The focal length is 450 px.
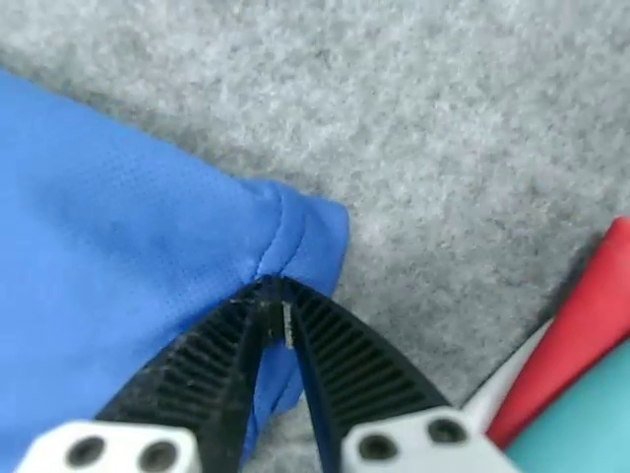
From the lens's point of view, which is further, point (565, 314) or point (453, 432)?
point (565, 314)

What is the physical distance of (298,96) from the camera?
10.8 cm

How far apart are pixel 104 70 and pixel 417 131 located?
7.6 cm

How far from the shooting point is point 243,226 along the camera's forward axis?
10.9 centimetres

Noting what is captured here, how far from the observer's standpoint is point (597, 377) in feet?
0.327

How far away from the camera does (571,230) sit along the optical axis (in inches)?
4.95

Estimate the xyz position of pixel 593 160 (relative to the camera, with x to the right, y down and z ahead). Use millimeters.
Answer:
(76, -19, 120)

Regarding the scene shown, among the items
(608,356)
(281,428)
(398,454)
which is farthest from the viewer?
(281,428)

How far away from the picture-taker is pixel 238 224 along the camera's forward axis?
108 millimetres

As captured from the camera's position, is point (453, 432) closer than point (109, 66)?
Yes

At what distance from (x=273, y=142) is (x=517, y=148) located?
0.063 meters

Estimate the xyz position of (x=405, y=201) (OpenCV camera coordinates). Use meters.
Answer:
(0.025, -0.008, 0.119)

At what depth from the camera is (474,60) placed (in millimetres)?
109

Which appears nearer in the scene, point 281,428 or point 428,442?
point 428,442

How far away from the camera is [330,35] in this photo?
105 millimetres

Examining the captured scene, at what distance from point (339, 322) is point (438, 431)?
0.112 feet

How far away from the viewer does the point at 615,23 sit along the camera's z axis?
0.358 ft

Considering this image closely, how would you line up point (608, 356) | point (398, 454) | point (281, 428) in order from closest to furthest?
1. point (398, 454)
2. point (608, 356)
3. point (281, 428)

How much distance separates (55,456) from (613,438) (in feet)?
0.341

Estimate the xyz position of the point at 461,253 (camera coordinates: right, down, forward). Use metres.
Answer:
(0.042, 0.007, 0.126)

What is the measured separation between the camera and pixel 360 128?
0.367 ft

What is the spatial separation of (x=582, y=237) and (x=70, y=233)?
0.134 m

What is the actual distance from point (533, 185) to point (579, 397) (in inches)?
2.11
